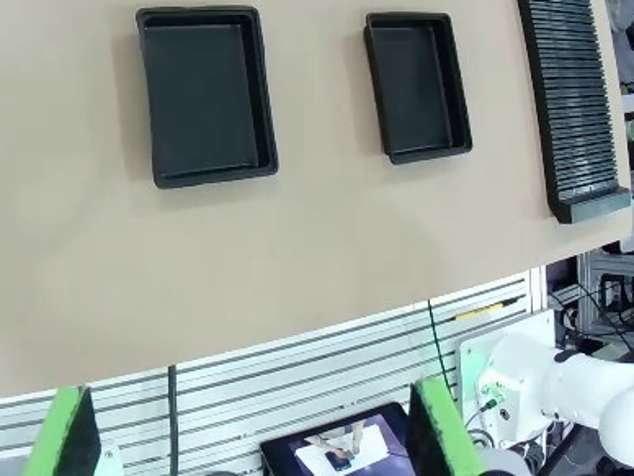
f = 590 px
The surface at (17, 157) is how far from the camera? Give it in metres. Roughly 0.537 m from the viewpoint.
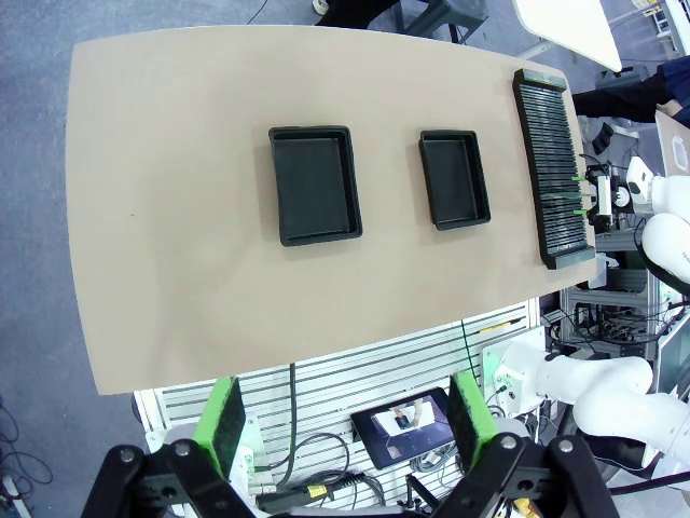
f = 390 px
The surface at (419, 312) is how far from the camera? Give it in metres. Roughly 0.722 m from the viewpoint.
